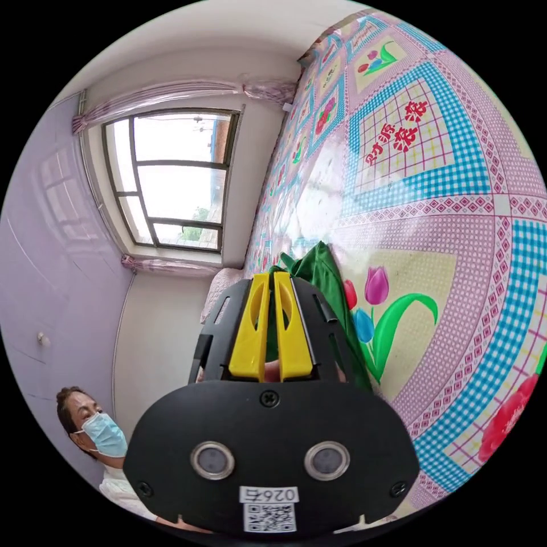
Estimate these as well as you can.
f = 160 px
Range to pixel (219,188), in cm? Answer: 232.5
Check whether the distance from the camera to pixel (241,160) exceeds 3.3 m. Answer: No
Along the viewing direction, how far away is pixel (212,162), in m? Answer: 1.929
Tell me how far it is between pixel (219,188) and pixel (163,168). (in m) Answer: 1.011
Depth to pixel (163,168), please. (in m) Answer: 1.841
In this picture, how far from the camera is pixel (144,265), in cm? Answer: 304.9
